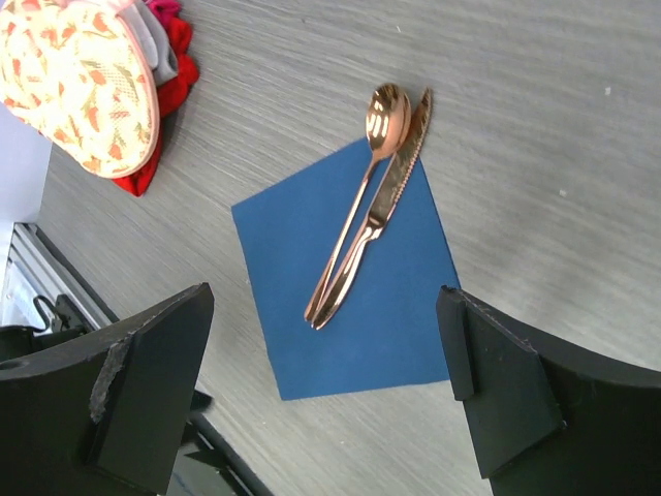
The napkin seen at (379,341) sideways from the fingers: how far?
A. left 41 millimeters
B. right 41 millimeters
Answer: B
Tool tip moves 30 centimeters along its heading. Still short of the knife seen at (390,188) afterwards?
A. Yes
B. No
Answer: B
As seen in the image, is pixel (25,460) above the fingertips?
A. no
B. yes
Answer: A
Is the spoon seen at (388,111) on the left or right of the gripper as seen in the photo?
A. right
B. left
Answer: A
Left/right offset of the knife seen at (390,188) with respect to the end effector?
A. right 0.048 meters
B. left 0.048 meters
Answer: A
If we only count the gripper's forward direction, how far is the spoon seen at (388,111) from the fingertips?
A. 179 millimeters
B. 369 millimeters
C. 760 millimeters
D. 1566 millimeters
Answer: A
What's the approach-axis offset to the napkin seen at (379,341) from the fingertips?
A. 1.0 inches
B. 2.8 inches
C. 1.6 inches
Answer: B
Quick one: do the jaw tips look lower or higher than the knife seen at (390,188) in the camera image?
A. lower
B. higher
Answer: A
